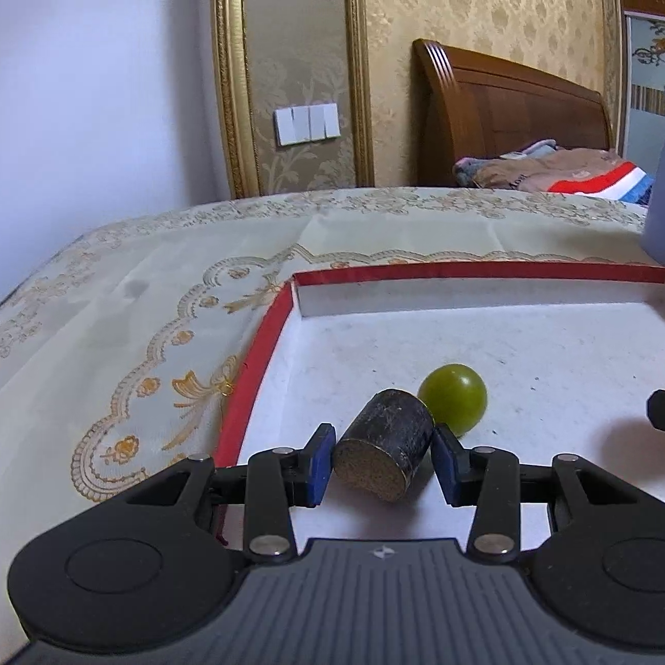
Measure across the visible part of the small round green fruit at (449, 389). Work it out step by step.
Actual size ≈ 3.2 cm
Endpoints: (434, 370), (477, 423)
Apparent size = √((477 − 434)² + (423 − 370)²) = 68 px
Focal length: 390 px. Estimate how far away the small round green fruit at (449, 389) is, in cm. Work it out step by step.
Distance = focal length × actual size ÷ apparent size = 390 × 3.2 ÷ 68 = 18.4 cm
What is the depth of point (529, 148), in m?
1.295
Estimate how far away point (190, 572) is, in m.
0.048
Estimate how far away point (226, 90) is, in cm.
63.0
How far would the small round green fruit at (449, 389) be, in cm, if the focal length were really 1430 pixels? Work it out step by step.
Distance = focal length × actual size ÷ apparent size = 1430 × 3.2 ÷ 68 = 67.3 cm
